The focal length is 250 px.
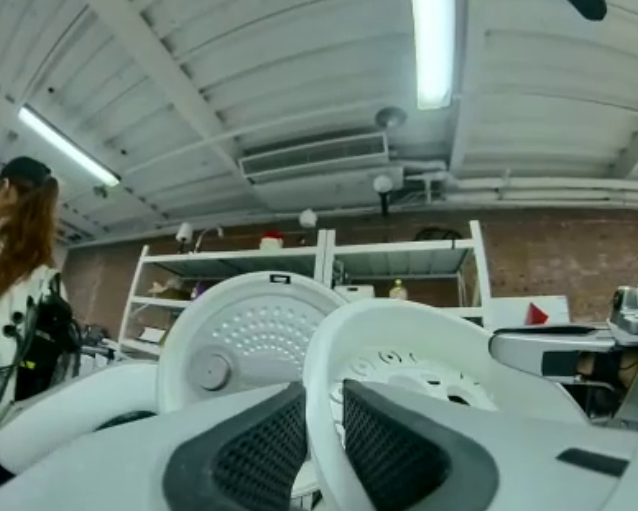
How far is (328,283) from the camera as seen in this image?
1552mm

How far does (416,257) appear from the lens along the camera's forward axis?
159.7 cm

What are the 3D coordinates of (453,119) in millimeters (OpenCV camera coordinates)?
(980, -1008, 1574)

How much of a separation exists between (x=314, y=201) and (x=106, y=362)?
2816mm

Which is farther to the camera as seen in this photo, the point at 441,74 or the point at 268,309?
the point at 441,74

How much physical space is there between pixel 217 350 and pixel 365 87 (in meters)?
1.867

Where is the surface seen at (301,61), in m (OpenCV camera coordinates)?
(-0.115, -1.277, 1.401)

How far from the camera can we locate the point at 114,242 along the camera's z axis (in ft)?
11.816

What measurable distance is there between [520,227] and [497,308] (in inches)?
48.08

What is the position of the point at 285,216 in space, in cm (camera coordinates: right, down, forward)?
(-34.7, -40.9, 254.4)

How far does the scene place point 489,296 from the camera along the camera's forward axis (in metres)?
1.222

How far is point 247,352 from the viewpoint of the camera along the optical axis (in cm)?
28.1

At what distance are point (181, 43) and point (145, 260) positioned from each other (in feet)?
6.325

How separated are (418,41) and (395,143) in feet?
3.627

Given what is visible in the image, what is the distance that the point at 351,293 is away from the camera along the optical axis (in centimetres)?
150.2

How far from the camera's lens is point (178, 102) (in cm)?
148.7

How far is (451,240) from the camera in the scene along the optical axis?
1416mm

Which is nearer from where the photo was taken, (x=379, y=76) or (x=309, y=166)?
(x=379, y=76)

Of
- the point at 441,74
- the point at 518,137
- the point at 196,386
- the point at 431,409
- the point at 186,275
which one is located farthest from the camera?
the point at 186,275

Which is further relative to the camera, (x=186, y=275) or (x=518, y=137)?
(x=186, y=275)

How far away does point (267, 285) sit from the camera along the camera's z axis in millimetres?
312

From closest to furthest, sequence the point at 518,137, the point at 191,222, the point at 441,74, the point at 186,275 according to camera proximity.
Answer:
1. the point at 441,74
2. the point at 518,137
3. the point at 186,275
4. the point at 191,222

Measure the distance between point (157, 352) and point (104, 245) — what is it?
327.5 cm
